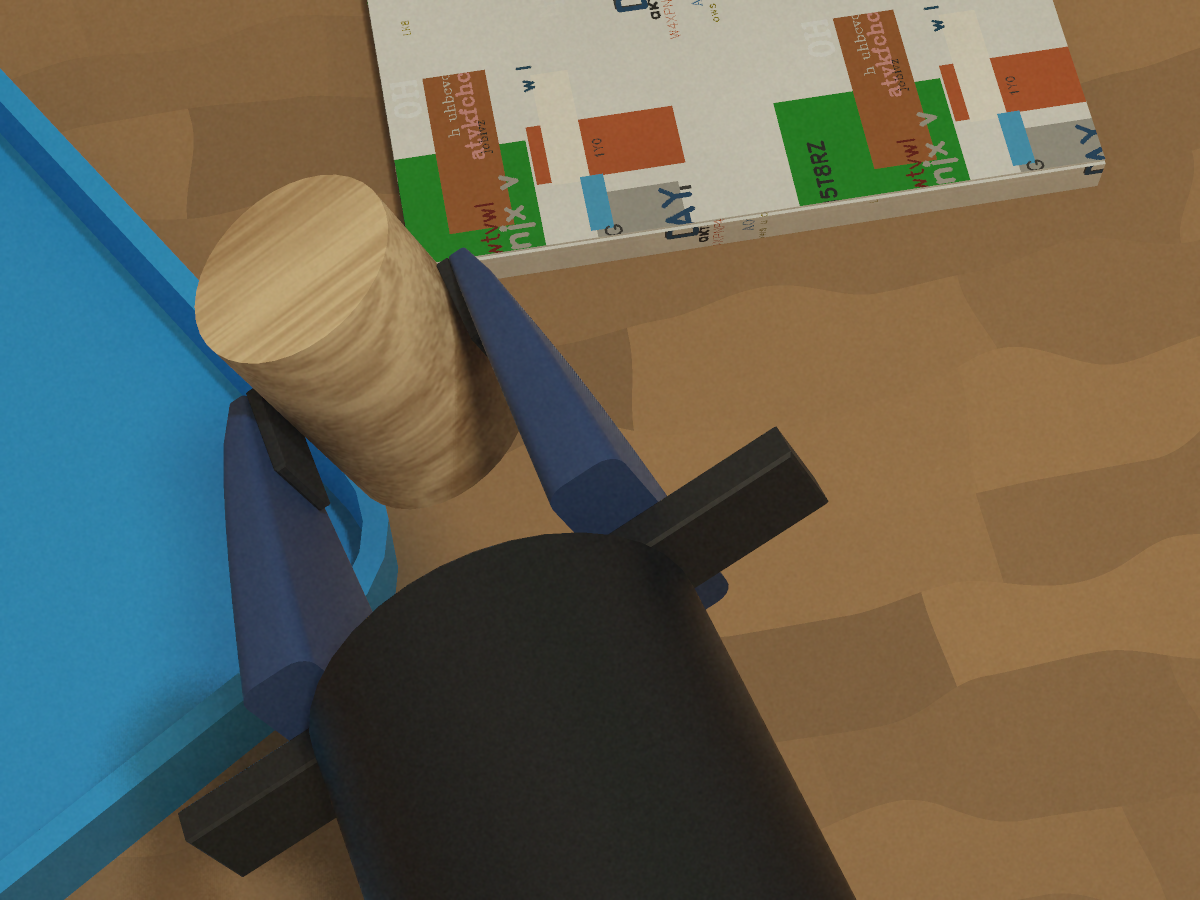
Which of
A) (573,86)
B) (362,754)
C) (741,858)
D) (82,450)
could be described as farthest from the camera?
(573,86)

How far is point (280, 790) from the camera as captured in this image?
1.036 ft

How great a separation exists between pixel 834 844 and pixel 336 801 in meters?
0.314

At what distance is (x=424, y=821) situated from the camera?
0.902 ft

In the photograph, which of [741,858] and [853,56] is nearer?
[741,858]

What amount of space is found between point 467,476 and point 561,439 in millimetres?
61

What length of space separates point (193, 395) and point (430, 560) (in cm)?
8.6

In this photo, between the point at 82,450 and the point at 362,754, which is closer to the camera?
the point at 362,754

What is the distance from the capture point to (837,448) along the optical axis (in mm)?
641

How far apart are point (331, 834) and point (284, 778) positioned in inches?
11.12

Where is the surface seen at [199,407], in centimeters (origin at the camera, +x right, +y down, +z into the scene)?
(-11.5, -1.2, 64.2)

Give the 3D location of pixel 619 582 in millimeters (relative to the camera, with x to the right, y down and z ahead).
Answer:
(3, 17, 294)

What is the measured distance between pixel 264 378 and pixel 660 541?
73 millimetres

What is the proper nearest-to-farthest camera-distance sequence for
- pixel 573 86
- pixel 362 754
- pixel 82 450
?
1. pixel 362 754
2. pixel 82 450
3. pixel 573 86

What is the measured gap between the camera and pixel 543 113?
2.214ft

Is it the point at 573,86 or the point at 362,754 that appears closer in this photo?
the point at 362,754

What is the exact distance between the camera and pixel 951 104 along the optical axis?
2.221 feet

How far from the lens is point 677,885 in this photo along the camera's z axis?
25.8cm

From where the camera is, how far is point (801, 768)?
1.965ft

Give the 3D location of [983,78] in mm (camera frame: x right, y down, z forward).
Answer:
(117, -113, 681)

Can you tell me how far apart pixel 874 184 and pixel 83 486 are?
0.247 m

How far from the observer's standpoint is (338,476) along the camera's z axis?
2.003ft

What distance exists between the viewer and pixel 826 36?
68.8 cm
